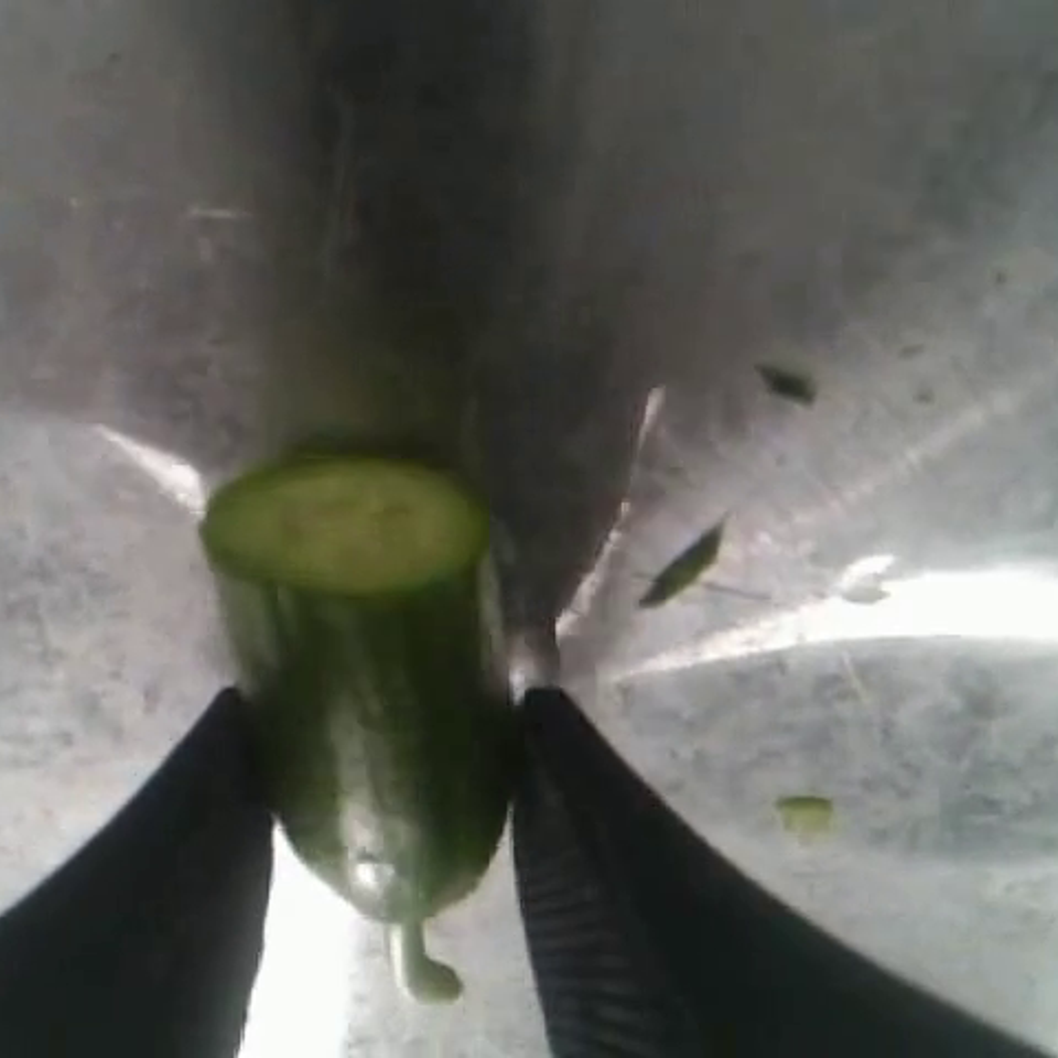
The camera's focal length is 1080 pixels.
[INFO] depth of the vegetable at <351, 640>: 9.4 cm
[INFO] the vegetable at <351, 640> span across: 2.3 cm
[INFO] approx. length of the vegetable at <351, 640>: 4.7 cm
